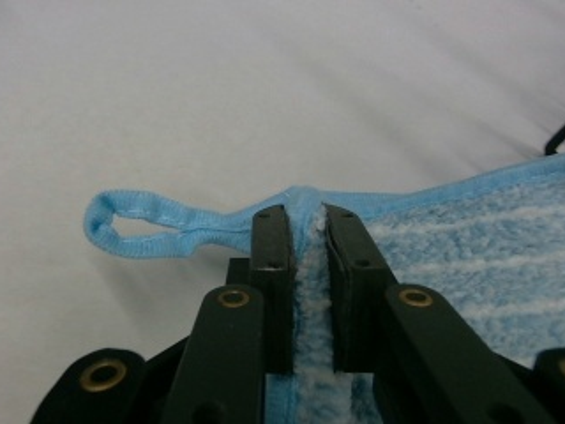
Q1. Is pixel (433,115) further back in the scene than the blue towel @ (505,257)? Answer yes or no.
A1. yes

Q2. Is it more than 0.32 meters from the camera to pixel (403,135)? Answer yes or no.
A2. no

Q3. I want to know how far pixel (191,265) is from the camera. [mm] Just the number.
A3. 112

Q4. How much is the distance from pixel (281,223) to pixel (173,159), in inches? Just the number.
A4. 2.9

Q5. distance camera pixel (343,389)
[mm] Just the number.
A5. 80

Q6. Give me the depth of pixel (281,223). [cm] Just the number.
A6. 9.1

